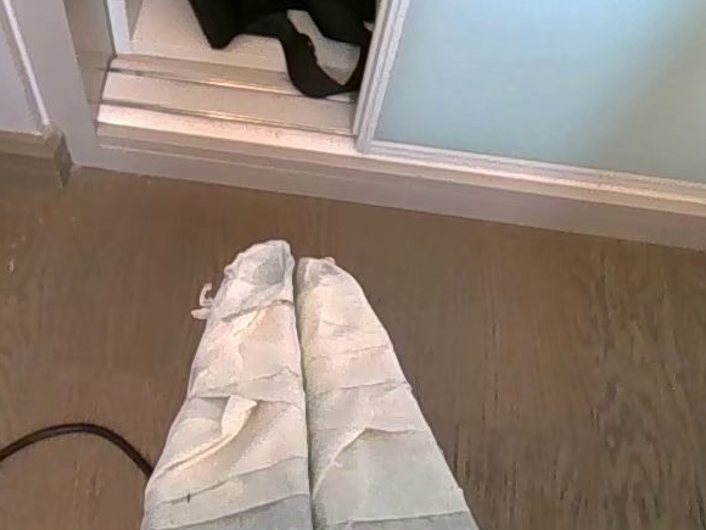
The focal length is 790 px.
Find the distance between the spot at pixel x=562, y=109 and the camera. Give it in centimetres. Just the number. 75
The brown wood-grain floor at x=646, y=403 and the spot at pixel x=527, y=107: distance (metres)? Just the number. 0.31
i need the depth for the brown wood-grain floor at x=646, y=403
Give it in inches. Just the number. 32
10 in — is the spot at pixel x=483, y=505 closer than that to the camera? nope
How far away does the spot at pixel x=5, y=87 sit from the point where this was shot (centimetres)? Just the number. 70
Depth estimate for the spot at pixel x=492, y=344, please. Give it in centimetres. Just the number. 81
